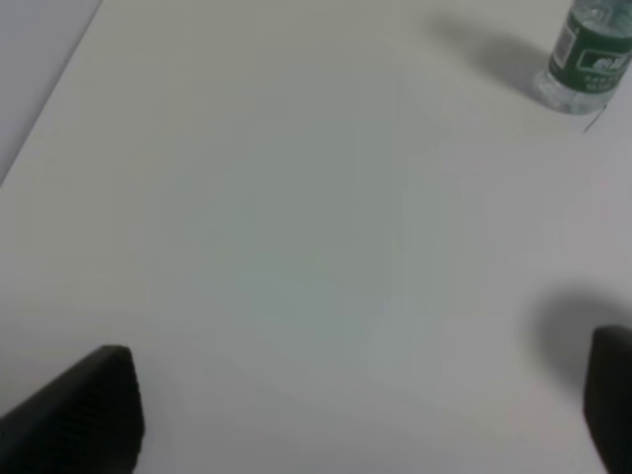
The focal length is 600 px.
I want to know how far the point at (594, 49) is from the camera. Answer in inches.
17.2
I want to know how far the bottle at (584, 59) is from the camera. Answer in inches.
17.7
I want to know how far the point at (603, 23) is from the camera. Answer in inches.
16.7
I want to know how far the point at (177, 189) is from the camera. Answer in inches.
17.8
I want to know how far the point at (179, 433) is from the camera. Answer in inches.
13.1
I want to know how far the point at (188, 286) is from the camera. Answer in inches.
15.6
